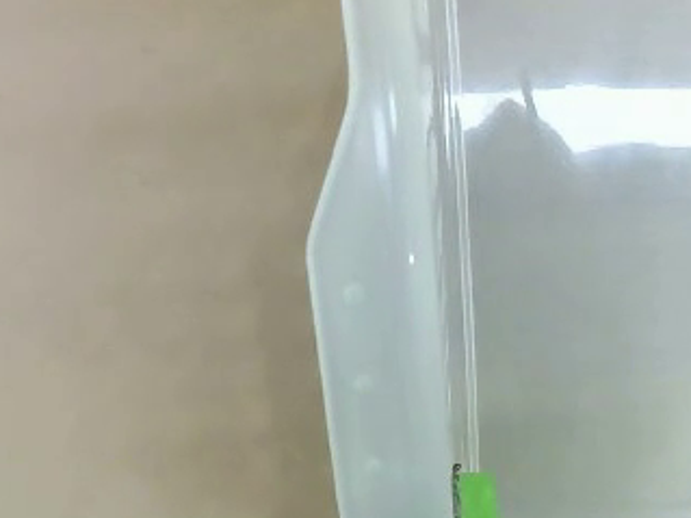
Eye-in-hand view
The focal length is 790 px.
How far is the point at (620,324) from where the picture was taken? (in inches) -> ~6.3in
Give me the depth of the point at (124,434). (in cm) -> ~17.3cm
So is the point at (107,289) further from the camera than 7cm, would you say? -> Yep
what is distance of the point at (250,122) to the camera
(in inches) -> ~6.2in
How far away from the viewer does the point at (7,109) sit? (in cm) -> ~15.5cm
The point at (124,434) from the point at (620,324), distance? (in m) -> ~0.114m
